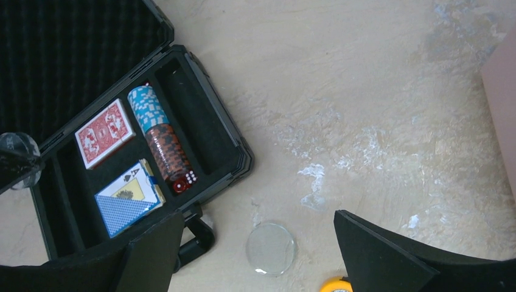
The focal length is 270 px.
Prompt: What is the lateral distance, with direction, from the gripper tips to the handle seen at (196, 247)? I need it in centimeters. Digits only. Use signs: + is left.
Response: +8.4

Prompt: What is the lateral distance, with direction, from the gripper tips to the red card deck? I need it in centimeters. Digits only. Count left as positive.
Response: +21.7

Prompt: What's the forward offset of the handle seen at (196, 247) from the fingertips along the tool axis? I need it in centimeters. Digits only.
Response: 8.7

Prompt: Still short of the red card deck after the jaws advance 9 centimeters straight ahead?
Response: yes

